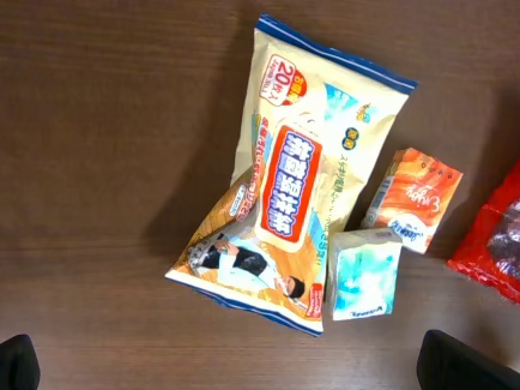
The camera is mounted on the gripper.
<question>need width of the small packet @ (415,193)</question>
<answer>57 mm</answer>
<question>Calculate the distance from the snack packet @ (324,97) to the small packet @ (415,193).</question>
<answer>109 mm</answer>
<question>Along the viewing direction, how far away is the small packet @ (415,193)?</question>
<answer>318 mm</answer>
